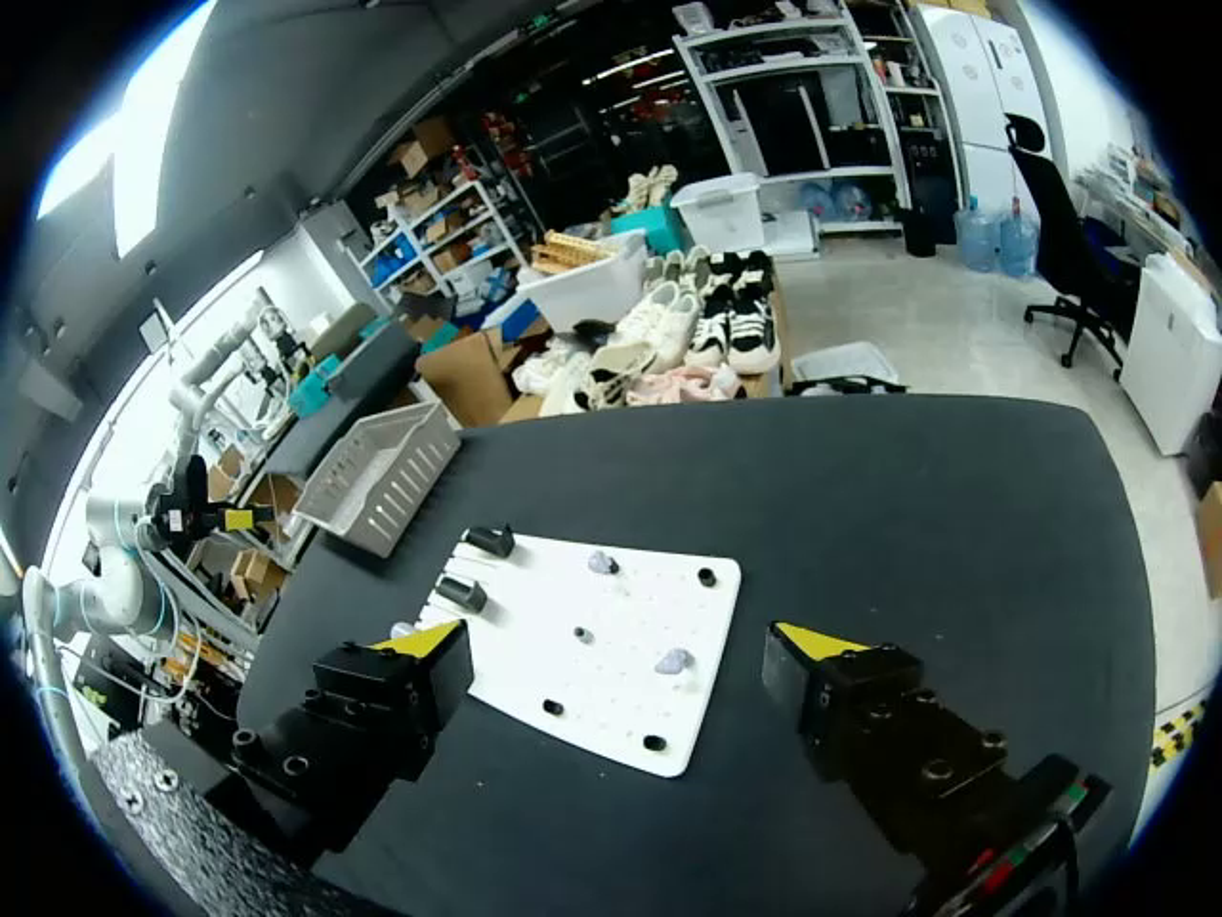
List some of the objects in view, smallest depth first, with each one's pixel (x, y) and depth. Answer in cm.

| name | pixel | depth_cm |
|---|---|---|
| white pegboard | [610, 652] | 26.9 |
| gray plastic basket | [365, 491] | 65.6 |
| white sneaker | [753, 341] | 77.9 |
| white sneaker | [608, 379] | 83.8 |
| white sneaker | [671, 339] | 91.0 |
| white sneaker | [638, 323] | 95.1 |
| white plastic bin | [722, 214] | 107.6 |
| white plastic bin | [606, 289] | 113.2 |
| cardboard box | [464, 373] | 160.5 |
| cardboard box | [451, 222] | 290.9 |
| cardboard box | [455, 255] | 324.2 |

